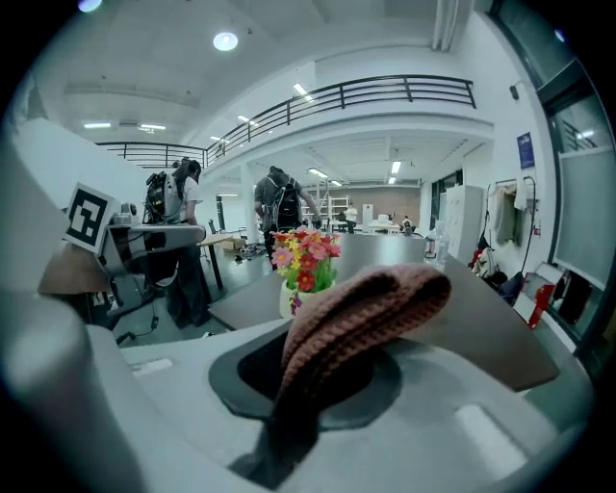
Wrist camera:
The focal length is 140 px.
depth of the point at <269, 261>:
3084 mm
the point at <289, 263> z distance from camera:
225 mm
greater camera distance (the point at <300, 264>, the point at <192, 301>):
The point at <192, 301>
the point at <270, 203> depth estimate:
1360 mm
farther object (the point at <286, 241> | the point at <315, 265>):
The point at <286, 241>
